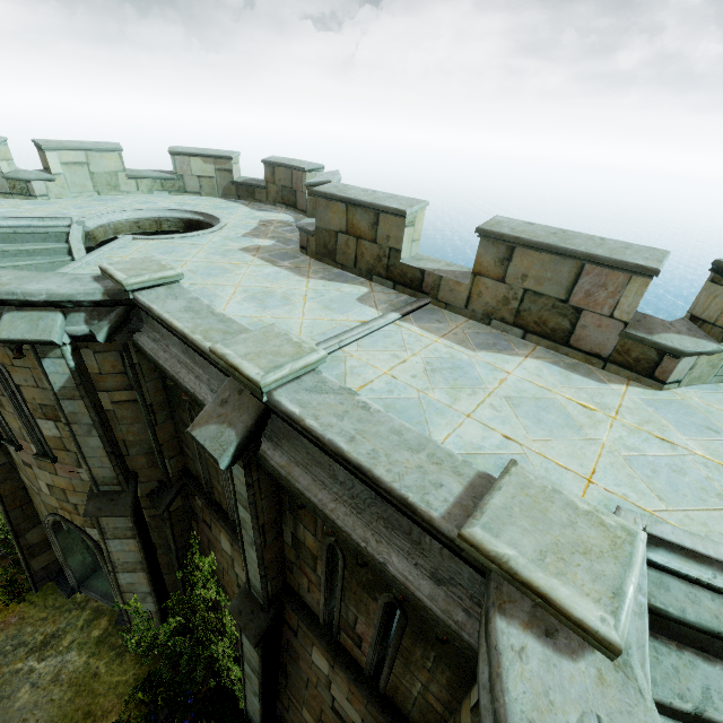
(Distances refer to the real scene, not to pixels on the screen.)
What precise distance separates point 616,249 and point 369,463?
425cm

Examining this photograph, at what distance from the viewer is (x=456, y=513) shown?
275cm

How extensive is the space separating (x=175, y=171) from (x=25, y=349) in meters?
9.26

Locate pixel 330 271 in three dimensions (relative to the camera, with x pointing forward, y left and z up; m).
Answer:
(7.59, 0.65, 1.89)

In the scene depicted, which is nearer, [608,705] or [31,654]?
[608,705]

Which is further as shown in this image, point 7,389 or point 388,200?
point 7,389

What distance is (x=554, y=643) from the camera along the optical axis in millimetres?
2100

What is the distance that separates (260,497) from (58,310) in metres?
4.44

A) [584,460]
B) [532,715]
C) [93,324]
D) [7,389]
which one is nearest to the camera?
[532,715]

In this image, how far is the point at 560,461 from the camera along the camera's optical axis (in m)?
3.51

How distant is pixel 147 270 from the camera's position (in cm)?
577

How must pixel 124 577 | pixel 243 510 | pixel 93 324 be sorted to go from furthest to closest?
pixel 124 577
pixel 93 324
pixel 243 510

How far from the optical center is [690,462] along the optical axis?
3641 millimetres

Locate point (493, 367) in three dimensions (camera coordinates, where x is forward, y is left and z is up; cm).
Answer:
(487, -177, -8)

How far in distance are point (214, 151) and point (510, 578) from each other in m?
15.1

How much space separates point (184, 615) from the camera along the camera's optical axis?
10.3m

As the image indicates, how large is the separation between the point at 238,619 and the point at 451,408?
5.81 meters

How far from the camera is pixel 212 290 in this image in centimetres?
627

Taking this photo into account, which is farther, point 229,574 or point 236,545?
point 229,574

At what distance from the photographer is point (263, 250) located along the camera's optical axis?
8.48 metres

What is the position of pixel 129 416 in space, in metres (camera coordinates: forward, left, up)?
(7.38, 4.74, -1.12)

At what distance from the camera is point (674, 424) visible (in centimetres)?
415

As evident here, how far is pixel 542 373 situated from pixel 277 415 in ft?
11.5
